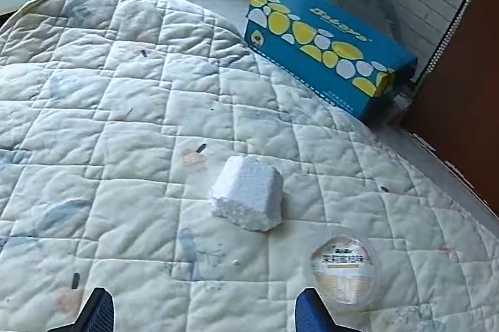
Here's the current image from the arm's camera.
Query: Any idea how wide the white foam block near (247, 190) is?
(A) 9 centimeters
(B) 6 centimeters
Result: B
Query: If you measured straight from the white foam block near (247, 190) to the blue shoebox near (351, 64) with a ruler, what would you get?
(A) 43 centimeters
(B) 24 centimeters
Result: B
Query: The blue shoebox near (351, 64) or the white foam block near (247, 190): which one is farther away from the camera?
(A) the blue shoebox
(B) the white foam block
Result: A
